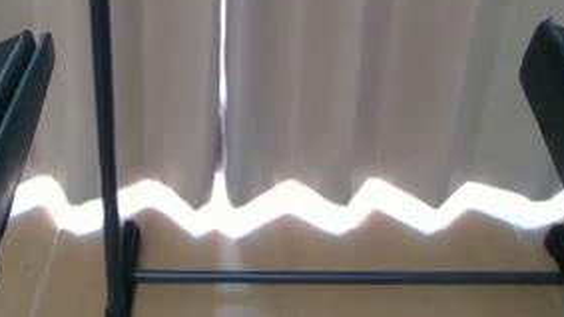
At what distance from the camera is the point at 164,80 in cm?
106.8

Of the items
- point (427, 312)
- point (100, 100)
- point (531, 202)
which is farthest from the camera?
point (531, 202)

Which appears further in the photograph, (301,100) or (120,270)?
(301,100)

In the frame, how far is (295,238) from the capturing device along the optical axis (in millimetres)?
1141

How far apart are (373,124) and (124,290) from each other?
49.3cm

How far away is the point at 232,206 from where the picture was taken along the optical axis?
3.821 feet

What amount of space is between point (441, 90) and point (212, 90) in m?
0.387

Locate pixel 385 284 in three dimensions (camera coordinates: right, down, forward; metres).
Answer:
(0.159, 0.194, 1.067)

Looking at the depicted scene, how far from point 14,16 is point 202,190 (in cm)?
43.3

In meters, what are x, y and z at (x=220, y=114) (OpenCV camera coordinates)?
(-0.111, -0.078, 1.120)

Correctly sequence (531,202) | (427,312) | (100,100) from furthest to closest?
(531,202) > (427,312) > (100,100)

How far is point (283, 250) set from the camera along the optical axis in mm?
1114

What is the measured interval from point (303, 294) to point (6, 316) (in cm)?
44.3

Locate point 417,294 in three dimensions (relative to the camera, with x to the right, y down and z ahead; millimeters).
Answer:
(207, 207, 1060)

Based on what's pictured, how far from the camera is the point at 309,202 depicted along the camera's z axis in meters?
1.184

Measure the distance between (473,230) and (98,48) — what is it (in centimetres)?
73.7

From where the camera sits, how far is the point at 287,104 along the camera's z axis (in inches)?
43.40

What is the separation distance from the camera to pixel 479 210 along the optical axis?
1.219m

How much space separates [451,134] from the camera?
3.804 feet

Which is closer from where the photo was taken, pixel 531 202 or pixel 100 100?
pixel 100 100

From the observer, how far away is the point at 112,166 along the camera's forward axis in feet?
2.807

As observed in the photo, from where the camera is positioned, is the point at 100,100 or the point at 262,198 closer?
the point at 100,100

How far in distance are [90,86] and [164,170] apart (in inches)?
8.27
